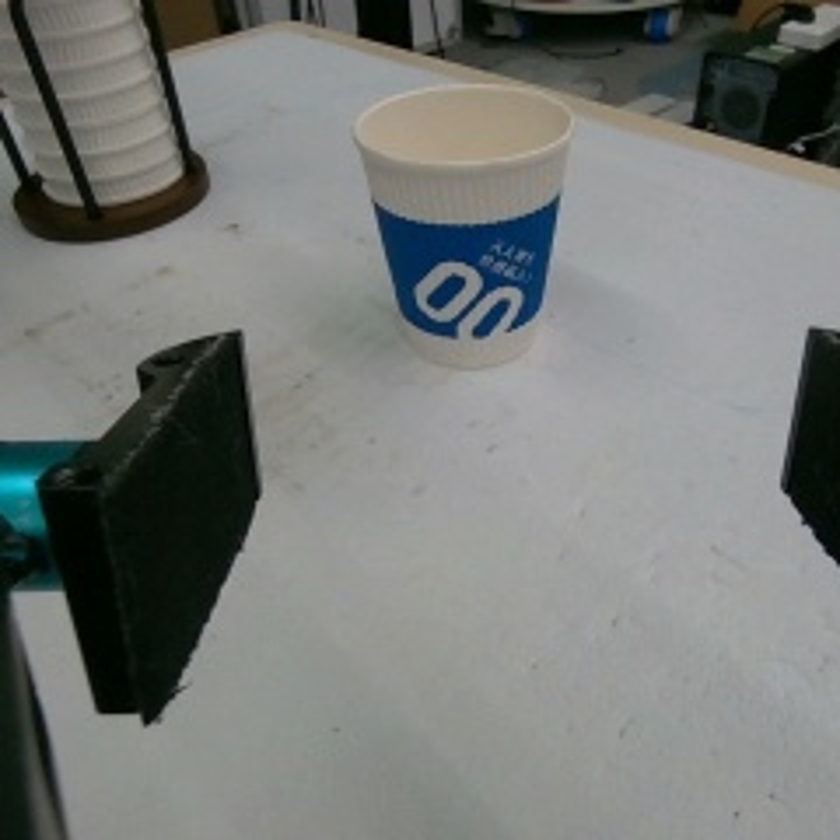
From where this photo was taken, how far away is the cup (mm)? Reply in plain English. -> That's 262mm.
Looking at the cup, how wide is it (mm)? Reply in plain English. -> Close to 64mm.
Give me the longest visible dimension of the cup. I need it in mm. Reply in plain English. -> 111mm end to end.
